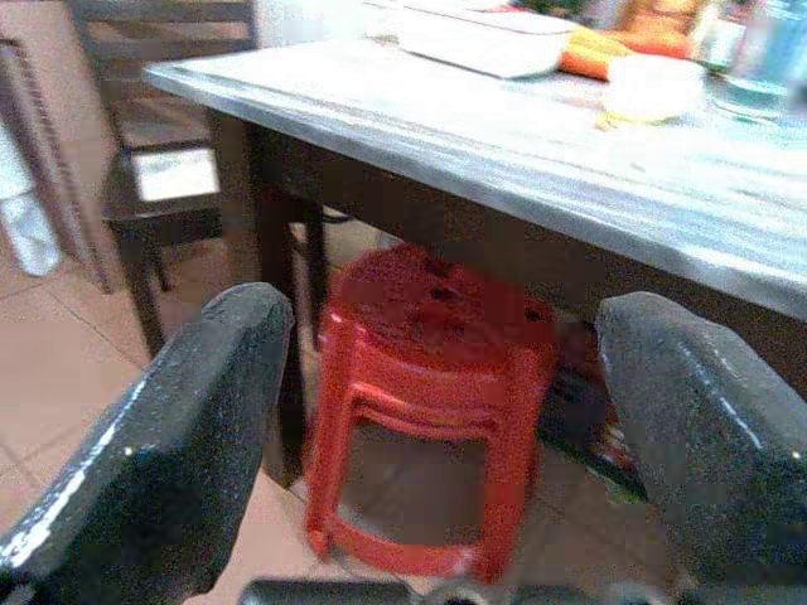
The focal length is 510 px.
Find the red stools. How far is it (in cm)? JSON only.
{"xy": [430, 378], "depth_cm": 56.9}
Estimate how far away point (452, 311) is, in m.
0.64
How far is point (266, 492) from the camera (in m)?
0.92
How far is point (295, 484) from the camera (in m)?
0.93
